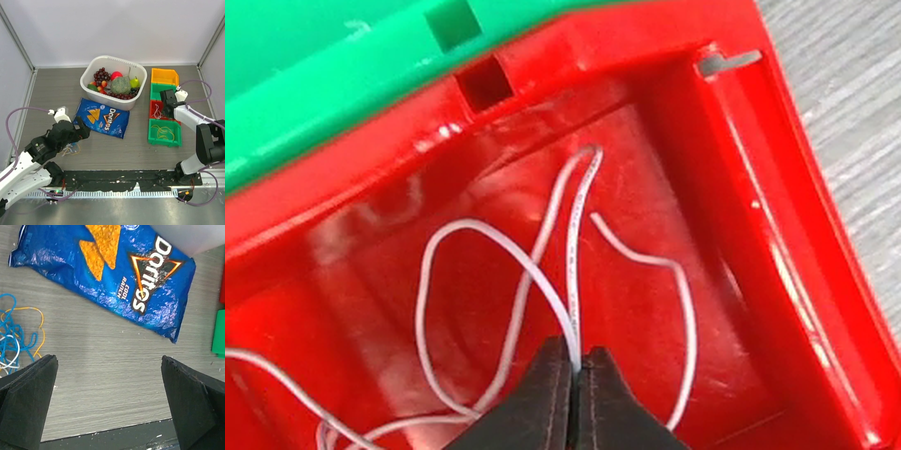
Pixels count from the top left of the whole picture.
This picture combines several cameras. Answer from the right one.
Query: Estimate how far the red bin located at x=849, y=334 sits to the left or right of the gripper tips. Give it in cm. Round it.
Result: Right by 6cm
